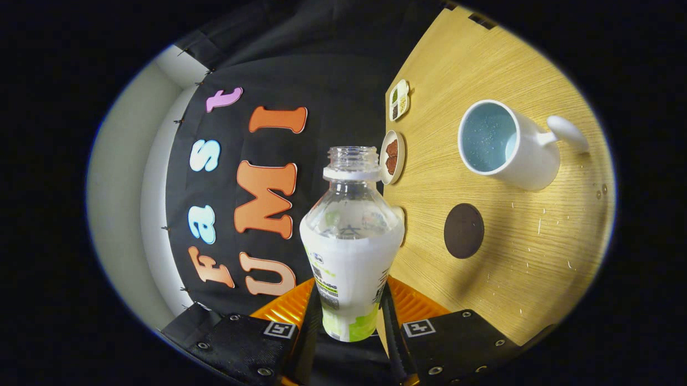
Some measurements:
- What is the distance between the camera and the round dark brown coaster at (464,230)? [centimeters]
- 23.6 centimeters
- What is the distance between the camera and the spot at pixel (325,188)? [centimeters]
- 74.8 centimeters
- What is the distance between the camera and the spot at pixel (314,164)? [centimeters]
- 75.2 centimeters
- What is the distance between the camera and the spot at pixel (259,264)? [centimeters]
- 72.3 centimeters
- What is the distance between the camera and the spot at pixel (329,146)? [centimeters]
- 76.0 centimeters
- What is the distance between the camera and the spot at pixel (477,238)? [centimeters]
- 20.5 centimeters
